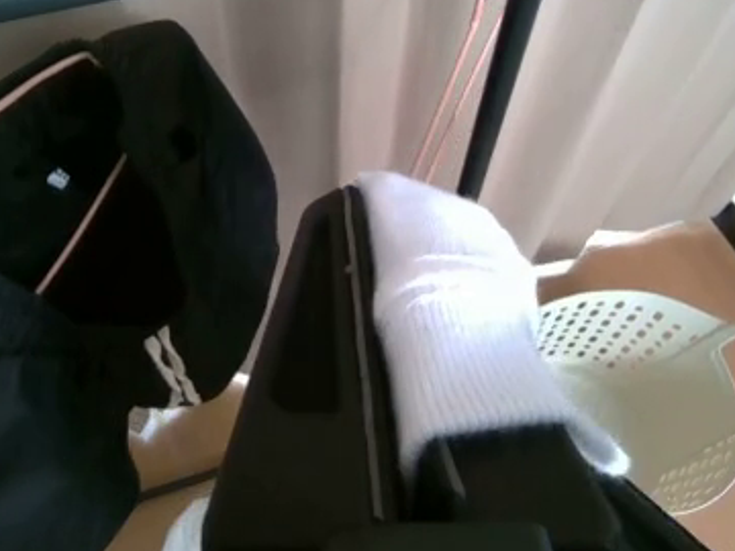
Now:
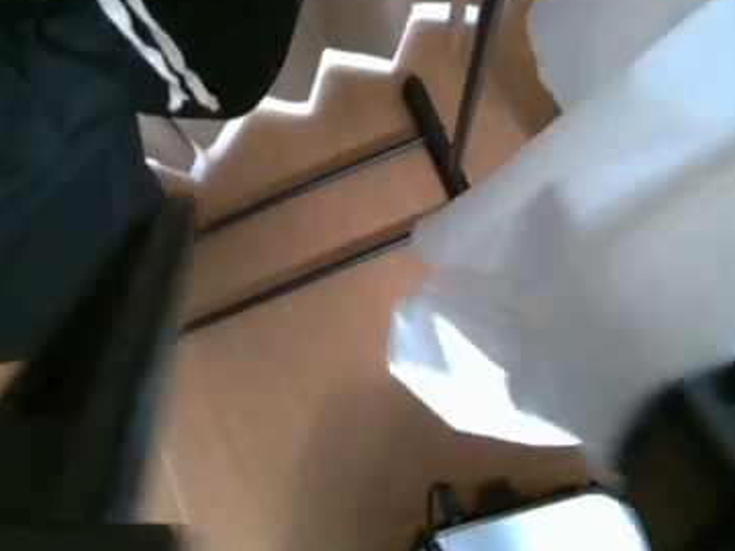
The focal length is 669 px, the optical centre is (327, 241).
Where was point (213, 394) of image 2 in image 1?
out of view
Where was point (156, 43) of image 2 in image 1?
[170, 363]
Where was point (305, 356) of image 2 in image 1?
out of view
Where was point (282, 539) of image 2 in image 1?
out of view
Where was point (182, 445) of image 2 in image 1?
out of view
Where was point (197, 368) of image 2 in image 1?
out of view
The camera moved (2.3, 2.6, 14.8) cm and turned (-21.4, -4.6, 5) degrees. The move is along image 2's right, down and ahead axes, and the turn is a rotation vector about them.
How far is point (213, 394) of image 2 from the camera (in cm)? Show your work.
Same point in image 1: out of view, so can't triangulate
Depth ≈ 117.4 cm
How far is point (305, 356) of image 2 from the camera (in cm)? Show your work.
Same point in image 1: out of view, so can't triangulate
Depth ≈ 116.7 cm
